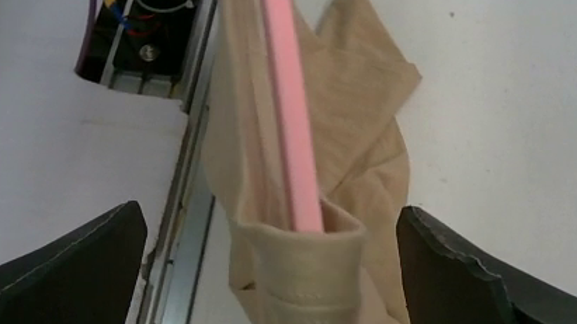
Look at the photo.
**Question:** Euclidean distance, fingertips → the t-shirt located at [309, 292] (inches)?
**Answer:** 1.1 in.

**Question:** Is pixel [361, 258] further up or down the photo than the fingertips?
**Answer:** Down.

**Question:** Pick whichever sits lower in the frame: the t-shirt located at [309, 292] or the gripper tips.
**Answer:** The t-shirt located at [309, 292].

